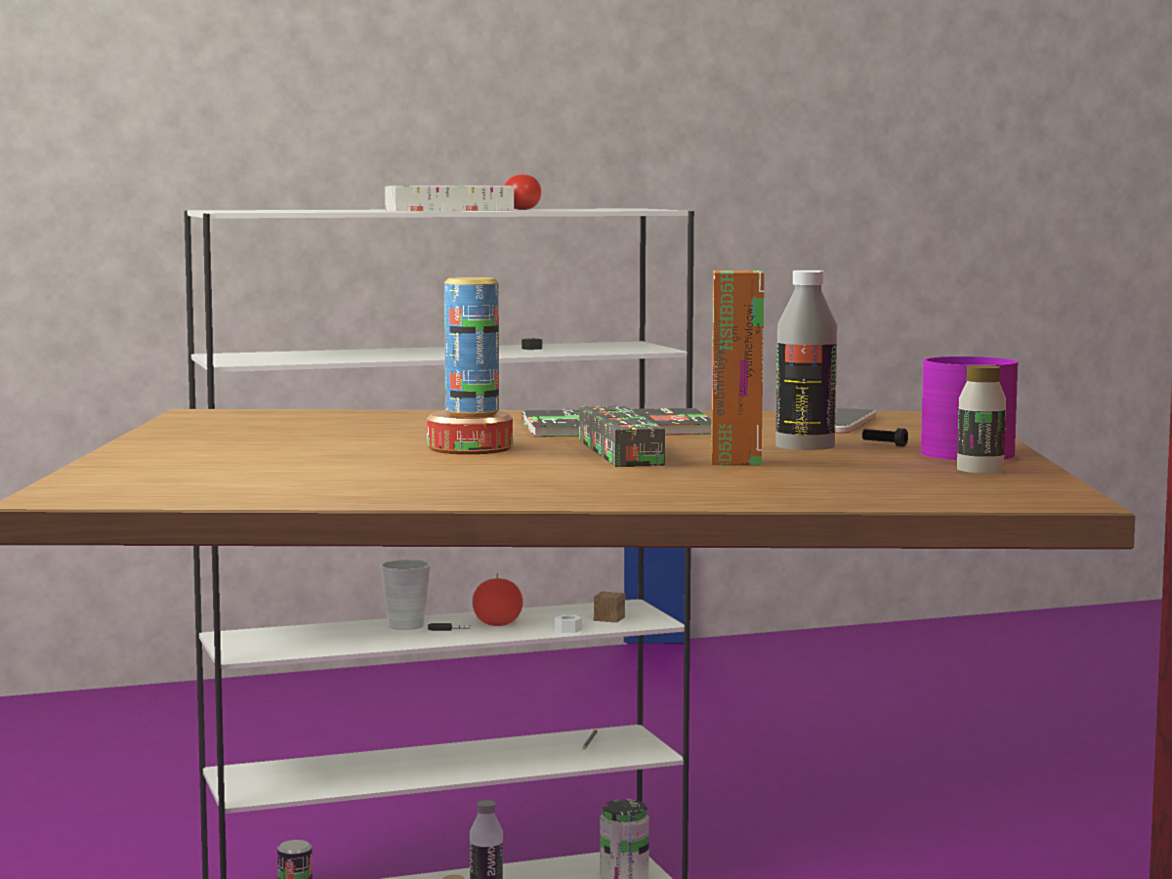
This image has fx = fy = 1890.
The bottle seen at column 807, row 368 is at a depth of 6.1 feet.
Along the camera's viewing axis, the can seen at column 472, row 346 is 6.0 feet out.
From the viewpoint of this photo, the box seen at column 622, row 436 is 5.8 feet away.
